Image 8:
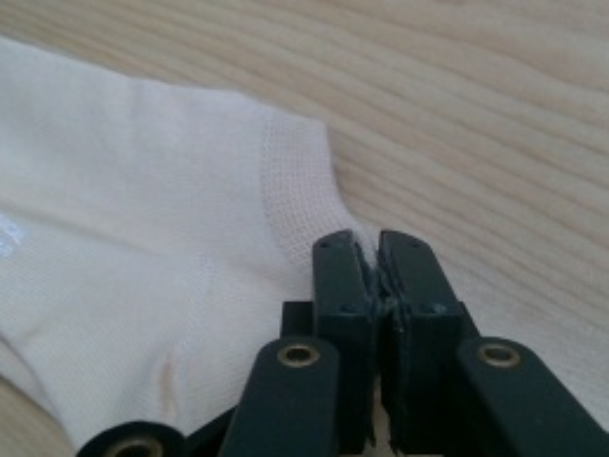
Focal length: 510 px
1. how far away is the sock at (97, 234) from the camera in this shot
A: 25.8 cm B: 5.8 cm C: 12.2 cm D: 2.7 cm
C
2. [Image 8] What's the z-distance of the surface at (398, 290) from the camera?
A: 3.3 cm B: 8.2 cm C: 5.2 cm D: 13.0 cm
B
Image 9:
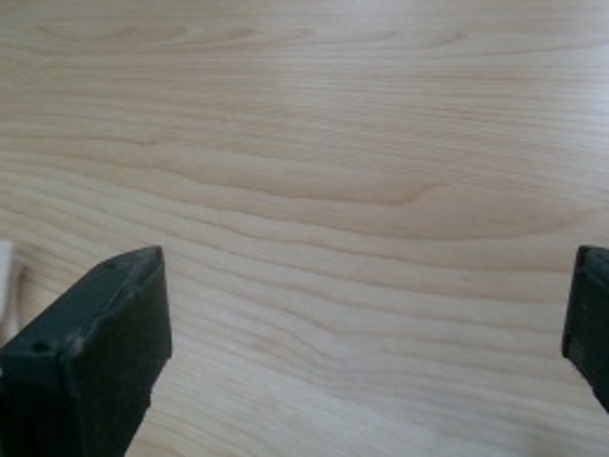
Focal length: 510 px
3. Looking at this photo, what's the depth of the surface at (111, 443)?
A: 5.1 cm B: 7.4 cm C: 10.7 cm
B
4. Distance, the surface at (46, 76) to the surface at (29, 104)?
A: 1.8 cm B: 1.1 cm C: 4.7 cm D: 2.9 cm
D
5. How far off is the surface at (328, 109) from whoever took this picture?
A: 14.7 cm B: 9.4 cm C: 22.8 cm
C
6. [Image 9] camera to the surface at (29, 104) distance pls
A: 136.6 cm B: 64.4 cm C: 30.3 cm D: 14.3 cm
C
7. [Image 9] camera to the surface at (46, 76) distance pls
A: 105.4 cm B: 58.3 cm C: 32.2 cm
C
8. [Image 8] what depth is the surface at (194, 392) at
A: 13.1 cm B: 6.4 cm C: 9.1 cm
C
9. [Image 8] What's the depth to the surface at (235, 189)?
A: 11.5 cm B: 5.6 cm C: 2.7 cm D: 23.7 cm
A
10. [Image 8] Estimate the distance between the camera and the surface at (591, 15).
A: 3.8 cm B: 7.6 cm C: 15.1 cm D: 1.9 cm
C
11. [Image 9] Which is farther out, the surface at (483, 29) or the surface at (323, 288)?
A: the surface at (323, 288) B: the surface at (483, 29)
B
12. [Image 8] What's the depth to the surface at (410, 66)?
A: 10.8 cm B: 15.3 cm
B
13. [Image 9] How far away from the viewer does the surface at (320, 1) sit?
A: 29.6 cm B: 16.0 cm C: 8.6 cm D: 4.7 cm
A
